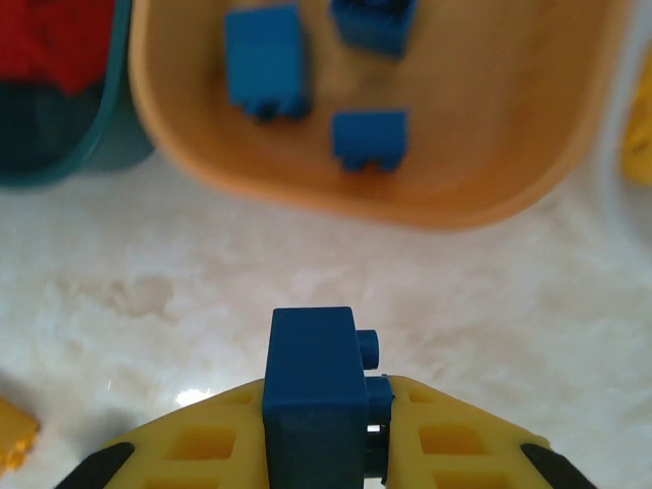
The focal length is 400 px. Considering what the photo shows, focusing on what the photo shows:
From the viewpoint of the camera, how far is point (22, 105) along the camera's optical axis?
223mm

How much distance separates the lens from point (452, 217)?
0.452ft

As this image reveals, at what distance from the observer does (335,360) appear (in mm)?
79

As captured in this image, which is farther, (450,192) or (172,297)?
(172,297)

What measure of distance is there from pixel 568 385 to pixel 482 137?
133 mm

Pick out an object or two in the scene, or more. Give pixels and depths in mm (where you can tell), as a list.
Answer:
- studded blue brick [314,367]: 77 mm
- orange bin [457,195]

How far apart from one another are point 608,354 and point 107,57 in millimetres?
289

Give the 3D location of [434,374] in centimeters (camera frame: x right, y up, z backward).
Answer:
(5.7, -6.6, -21.1)

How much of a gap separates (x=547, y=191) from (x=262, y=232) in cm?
13.7

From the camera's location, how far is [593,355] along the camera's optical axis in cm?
19.9

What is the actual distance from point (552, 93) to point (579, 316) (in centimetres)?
11.0

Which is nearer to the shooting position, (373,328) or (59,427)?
(373,328)

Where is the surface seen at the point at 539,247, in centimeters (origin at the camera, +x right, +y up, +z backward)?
(10.5, 0.1, -19.6)

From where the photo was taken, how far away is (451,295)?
20.5 centimetres

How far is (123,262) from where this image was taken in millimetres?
229

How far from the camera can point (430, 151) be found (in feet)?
0.634

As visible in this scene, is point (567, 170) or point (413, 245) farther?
point (413, 245)

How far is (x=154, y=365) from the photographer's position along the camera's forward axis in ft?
0.765
